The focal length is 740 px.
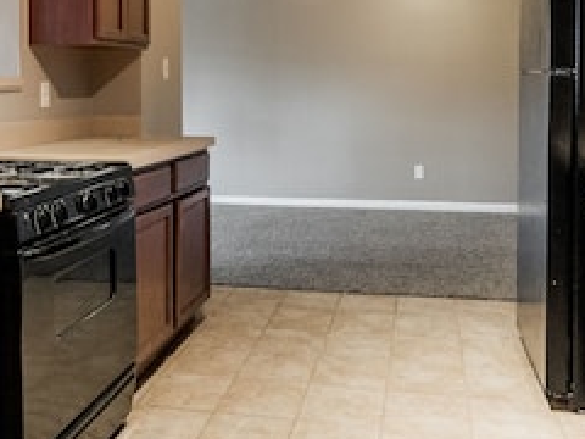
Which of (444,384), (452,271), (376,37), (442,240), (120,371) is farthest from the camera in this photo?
(376,37)

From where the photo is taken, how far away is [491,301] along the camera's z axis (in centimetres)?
410

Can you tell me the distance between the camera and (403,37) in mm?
6610

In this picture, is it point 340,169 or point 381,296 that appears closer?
point 381,296

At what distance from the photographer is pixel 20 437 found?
1944 mm

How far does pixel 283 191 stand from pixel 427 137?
1.44 metres

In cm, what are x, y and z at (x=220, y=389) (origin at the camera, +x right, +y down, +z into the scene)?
(-28, 64, 297)

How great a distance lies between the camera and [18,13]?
10.0ft

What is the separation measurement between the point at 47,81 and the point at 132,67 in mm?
536

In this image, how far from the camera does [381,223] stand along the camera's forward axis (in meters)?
6.24

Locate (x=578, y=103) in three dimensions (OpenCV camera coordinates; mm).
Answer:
(980, -406, 2542)

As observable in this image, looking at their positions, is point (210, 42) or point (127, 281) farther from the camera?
point (210, 42)

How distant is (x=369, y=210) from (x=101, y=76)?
139 inches

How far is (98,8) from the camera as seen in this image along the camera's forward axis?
3.07 meters

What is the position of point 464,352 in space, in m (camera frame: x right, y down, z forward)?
(0.74, 0.55, 3.35)

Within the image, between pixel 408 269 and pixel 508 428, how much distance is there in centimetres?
214

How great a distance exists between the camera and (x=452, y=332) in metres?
3.60

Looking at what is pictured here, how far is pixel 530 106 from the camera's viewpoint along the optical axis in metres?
2.90

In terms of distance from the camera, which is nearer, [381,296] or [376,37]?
[381,296]

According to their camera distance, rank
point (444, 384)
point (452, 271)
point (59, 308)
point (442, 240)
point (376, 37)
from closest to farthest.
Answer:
point (59, 308) < point (444, 384) < point (452, 271) < point (442, 240) < point (376, 37)

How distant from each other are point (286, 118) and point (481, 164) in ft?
6.02

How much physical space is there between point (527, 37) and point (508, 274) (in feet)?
6.62

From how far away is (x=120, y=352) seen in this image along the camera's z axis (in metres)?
2.54
